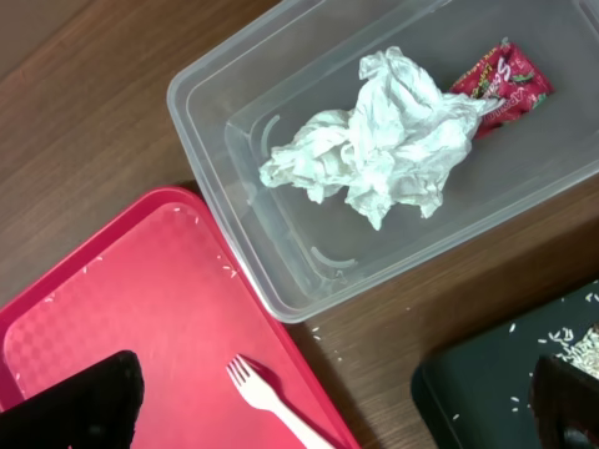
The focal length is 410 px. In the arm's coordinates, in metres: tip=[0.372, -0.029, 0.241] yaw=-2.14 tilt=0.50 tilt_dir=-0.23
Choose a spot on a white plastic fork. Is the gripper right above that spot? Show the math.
White plastic fork: pixel (255, 388)
Going straight down, the gripper lands at: (389, 278)
Offset right in the image ≈ -0.117 m
Offset up in the image ≈ -0.100 m
Image right, in the arm's axes = (cos(yaw), sin(yaw)) = (cos(-2.14), sin(-2.14)) = (-0.539, -0.842)
Image up, in the arm's axes = (-sin(yaw), cos(yaw)) = (0.842, -0.539)
Move = offset right × image right + offset up × image up = -0.117 × (-0.539, -0.842) + (-0.100) × (0.842, -0.539) = (-0.021, 0.152) m
Goal = tip + move = (0.372, -0.029) + (-0.021, 0.152) = (0.351, 0.123) m
Length of the move = √((-0.021)² + 0.152²) = 0.153 m
Lined up (within 0.02 m)? 0.153 ≥ 0.02, so no
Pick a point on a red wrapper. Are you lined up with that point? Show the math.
Red wrapper: pixel (504, 76)
Going straight down, the gripper lands at: (389, 278)
Offset right in the image ≈ 0.087 m
Offset up in the image ≈ 0.157 m
Image right, in the arm's axes = (cos(yaw), sin(yaw)) = (cos(-2.14), sin(-2.14)) = (-0.539, -0.842)
Image up, in the arm's axes = (-sin(yaw), cos(yaw)) = (0.842, -0.539)
Move = offset right × image right + offset up × image up = 0.087 × (-0.539, -0.842) + 0.157 × (0.842, -0.539) = (0.085, -0.158) m
Goal = tip + move = (0.372, -0.029) + (0.085, -0.158) = (0.457, -0.187) m
Length of the move = √(0.085² + (-0.158)²) = 0.179 m
Lined up (within 0.02 m)? 0.179 ≥ 0.02, so no
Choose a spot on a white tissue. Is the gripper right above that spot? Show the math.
White tissue: pixel (382, 149)
Going straight down, the gripper lands at: (389, 278)
Offset right in the image ≈ -0.003 m
Offset up in the image ≈ 0.100 m
Image right, in the arm's axes = (cos(yaw), sin(yaw)) = (cos(-2.14), sin(-2.14)) = (-0.539, -0.842)
Image up, in the arm's axes = (-sin(yaw), cos(yaw)) = (0.842, -0.539)
Move = offset right × image right + offset up × image up = -0.003 × (-0.539, -0.842) + 0.100 × (0.842, -0.539) = (0.086, -0.051) m
Goal = tip + move = (0.372, -0.029) + (0.086, -0.051) = (0.458, -0.080) m
Length of the move = √(0.086² + (-0.051)²) = 0.100 m
Lined up (within 0.02 m)? 0.100 ≥ 0.02, so no
